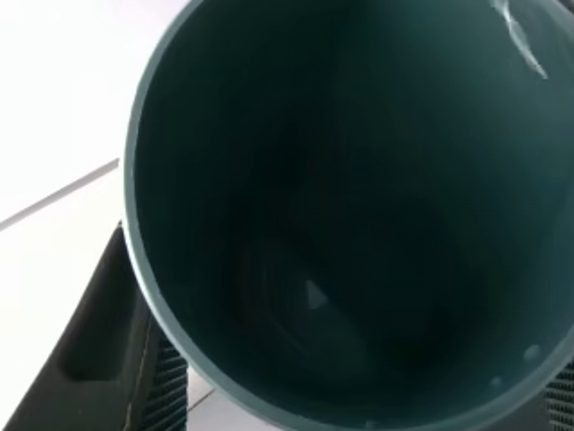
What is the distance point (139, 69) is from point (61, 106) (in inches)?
2.54

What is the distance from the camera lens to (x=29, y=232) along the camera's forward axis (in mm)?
469

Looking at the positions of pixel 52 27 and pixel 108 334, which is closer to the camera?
pixel 108 334

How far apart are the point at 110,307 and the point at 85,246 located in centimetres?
43.5

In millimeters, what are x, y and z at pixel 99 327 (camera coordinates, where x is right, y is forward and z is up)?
(-29, 90, -17)

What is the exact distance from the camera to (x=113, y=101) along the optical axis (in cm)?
45.3

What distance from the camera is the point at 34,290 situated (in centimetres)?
49.4

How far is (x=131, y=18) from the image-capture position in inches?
16.84

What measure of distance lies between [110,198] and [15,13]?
0.540ft

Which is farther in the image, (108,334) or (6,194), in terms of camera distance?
(6,194)

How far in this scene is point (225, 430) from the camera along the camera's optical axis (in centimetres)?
74.2

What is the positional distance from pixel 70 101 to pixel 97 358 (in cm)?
38.6

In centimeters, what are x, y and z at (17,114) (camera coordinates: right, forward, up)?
(-19.2, 41.6, 7.2)

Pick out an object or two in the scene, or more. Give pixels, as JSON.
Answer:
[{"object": "teal-green tumbler", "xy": [375, 193]}]

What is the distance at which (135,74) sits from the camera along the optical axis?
1.482ft

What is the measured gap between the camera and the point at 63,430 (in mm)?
74

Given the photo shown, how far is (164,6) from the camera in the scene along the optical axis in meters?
0.44
